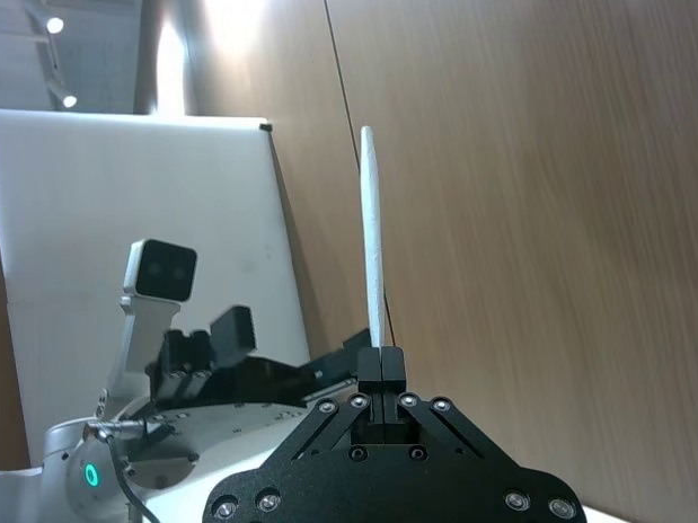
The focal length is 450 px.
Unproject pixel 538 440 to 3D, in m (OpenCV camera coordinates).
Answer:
(0.204, 0.192, 0.475)

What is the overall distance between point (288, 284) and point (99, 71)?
280.8 cm

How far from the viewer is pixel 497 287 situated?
482mm

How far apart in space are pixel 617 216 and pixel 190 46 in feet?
5.368

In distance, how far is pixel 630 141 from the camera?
1.122ft

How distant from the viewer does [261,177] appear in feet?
3.208

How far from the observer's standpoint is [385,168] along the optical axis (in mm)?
626

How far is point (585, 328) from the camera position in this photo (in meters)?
0.401

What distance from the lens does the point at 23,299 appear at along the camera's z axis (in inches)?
28.89

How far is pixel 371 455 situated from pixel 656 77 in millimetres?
353

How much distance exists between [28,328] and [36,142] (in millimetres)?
323

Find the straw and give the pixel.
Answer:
[372, 240]

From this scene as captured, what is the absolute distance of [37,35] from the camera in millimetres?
2751

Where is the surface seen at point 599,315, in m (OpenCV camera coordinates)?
(0.220, 0.047, 0.388)

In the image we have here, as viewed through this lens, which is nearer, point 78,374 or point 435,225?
point 435,225

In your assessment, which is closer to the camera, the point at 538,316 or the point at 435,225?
the point at 538,316

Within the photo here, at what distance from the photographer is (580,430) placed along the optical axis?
0.427 metres

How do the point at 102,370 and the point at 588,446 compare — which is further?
the point at 102,370
